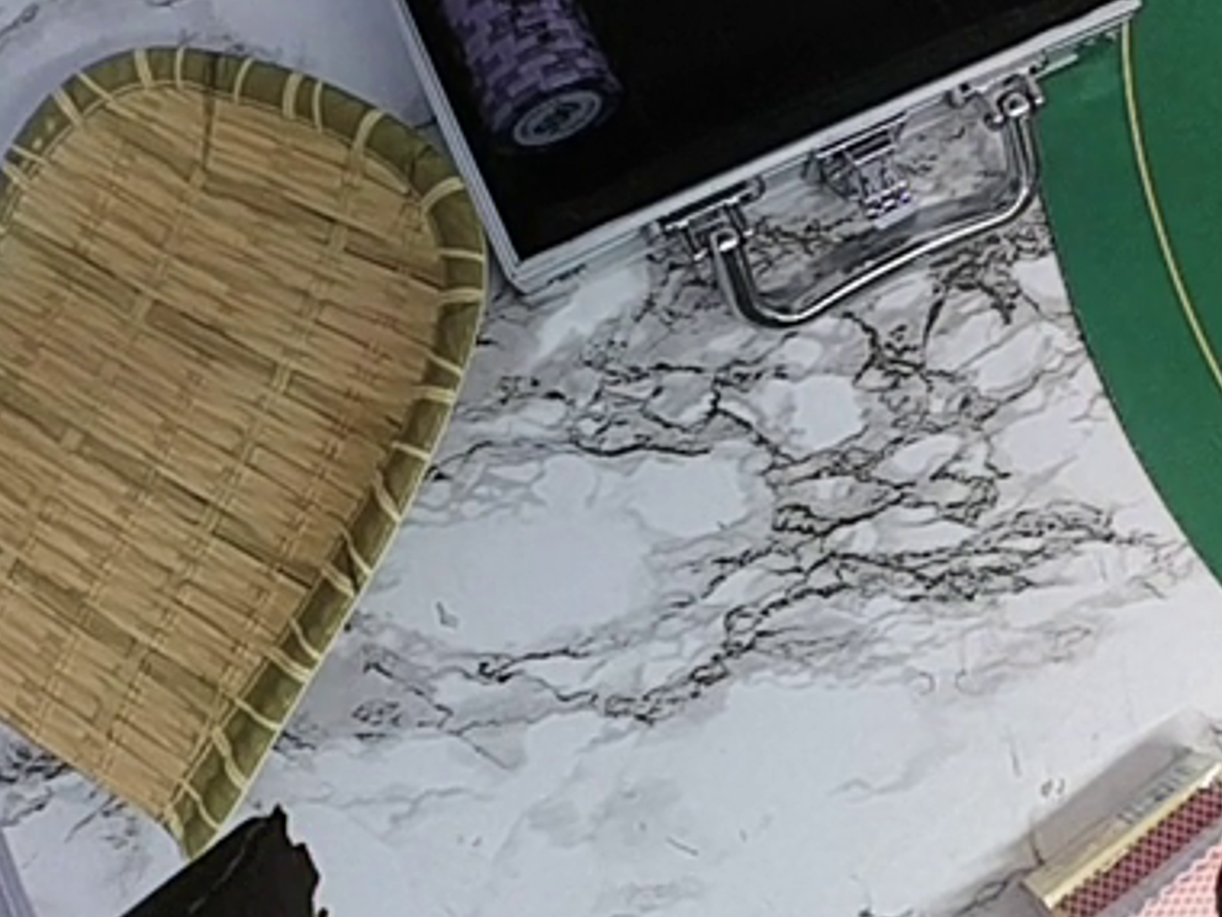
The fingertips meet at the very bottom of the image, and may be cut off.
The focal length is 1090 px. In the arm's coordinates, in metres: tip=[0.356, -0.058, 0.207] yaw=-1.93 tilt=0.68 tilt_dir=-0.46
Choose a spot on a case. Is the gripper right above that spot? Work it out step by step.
Case: pixel (802, 30)
Spot straight below the gripper: (712, 696)
Error right in the image: about 0.029 m
Error up in the image: about 0.195 m
Image right, in the arm's axes = (cos(yaw), sin(yaw)) = (cos(-1.93), sin(-1.93)) = (-0.352, -0.936)
Image up, in the arm's axes = (-sin(yaw), cos(yaw)) = (0.936, -0.352)
Move = error right * image right + error up * image up = 0.029 * (-0.352, -0.936) + 0.195 * (0.936, -0.352) = (0.172, -0.096) m
Target = tip + move = (0.356, -0.058) + (0.172, -0.096) = (0.528, -0.154) m
Length of the move = sqrt(0.172^2 + (-0.096)^2) = 0.197 m
Lined up (within 0.02 m)? 0.197 >= 0.02, so no
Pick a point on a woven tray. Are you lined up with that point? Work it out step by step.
Woven tray: pixel (200, 345)
Spot straight below the gripper: (712, 696)
Error right in the image: about -0.151 m
Error up in the image: about 0.098 m
Image right, in the arm's axes = (cos(yaw), sin(yaw)) = (cos(-1.93), sin(-1.93)) = (-0.352, -0.936)
Image up, in the arm's axes = (-sin(yaw), cos(yaw)) = (0.936, -0.352)
Move = error right * image right + error up * image up = -0.151 * (-0.352, -0.936) + 0.098 * (0.936, -0.352) = (0.145, 0.107) m
Target = tip + move = (0.356, -0.058) + (0.145, 0.107) = (0.501, 0.049) m
Length of the move = sqrt(0.145^2 + 0.107^2) = 0.180 m
Lined up (within 0.02 m)? 0.180 >= 0.02, so no
